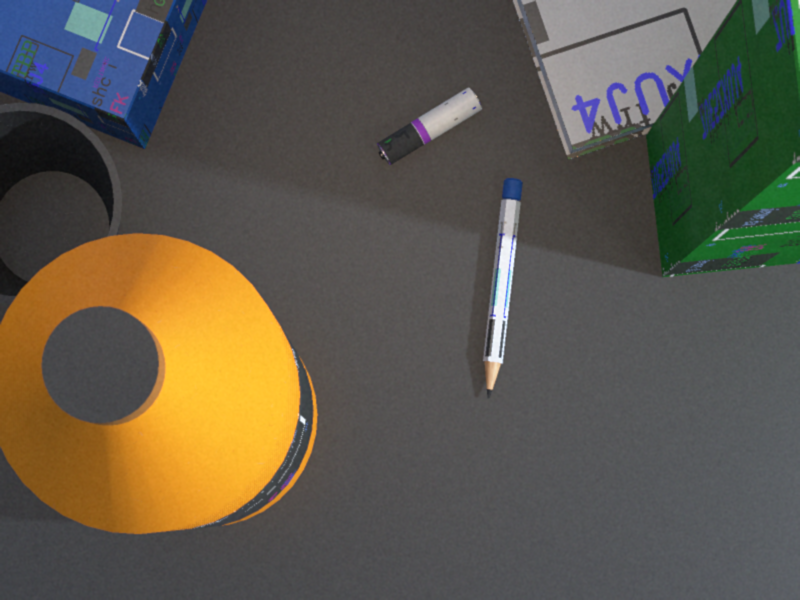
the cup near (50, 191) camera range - 853 millimetres
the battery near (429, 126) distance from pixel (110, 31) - 135 millimetres
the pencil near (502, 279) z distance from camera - 847 millimetres
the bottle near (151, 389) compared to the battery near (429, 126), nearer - The bottle
